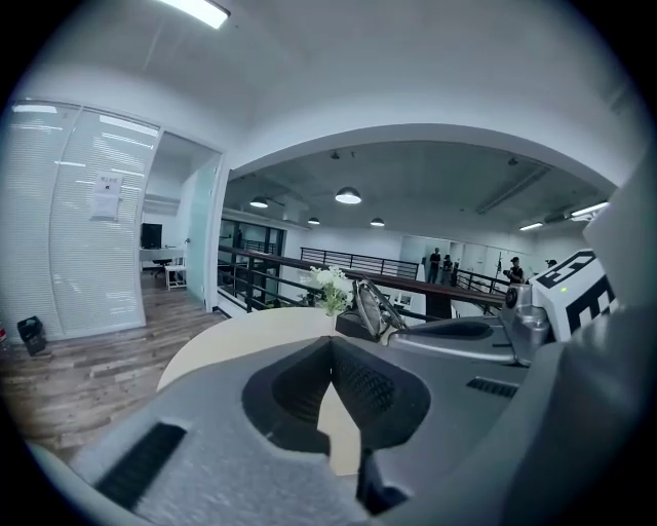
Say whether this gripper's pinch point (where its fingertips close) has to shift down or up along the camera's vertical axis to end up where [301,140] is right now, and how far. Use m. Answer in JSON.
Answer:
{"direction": "up", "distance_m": 1.222}

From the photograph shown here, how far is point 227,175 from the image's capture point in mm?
1769

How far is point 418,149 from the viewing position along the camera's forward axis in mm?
2169

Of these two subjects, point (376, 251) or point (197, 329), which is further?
point (376, 251)

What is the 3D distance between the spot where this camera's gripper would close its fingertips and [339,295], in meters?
0.503

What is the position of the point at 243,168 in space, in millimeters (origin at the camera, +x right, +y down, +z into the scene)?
(-1169, -1272, 1800)

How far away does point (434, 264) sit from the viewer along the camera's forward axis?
508.8 cm

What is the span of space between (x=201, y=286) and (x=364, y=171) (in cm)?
393.9

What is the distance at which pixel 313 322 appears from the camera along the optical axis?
0.757 meters

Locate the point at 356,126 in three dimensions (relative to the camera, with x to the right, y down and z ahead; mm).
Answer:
(228, -1083, 1008)

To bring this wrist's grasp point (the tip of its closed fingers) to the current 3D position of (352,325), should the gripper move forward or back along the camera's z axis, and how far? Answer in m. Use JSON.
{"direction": "forward", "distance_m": 0.540}

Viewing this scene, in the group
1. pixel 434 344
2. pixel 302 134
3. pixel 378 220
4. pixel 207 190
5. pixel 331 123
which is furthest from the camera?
pixel 378 220

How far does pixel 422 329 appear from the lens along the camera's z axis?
121 millimetres

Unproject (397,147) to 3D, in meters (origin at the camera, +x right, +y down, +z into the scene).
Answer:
(1.243, -2.039, 2.275)

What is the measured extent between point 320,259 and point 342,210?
94.75 inches

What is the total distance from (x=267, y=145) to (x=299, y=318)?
1.894 meters

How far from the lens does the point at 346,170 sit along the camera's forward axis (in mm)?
3414

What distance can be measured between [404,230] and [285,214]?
4.169 meters

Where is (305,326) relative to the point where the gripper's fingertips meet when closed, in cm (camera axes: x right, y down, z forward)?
(-11.9, 26.1, 59.7)

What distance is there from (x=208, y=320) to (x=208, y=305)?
0.233 metres

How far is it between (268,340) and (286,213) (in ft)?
16.402

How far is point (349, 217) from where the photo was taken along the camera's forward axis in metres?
5.660

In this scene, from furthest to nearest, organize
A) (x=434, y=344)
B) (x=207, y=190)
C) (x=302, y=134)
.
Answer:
(x=207, y=190)
(x=302, y=134)
(x=434, y=344)

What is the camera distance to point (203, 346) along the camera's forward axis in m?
0.417

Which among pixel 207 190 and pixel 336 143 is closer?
pixel 336 143

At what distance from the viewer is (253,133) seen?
1.652 metres

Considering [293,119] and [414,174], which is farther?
[414,174]
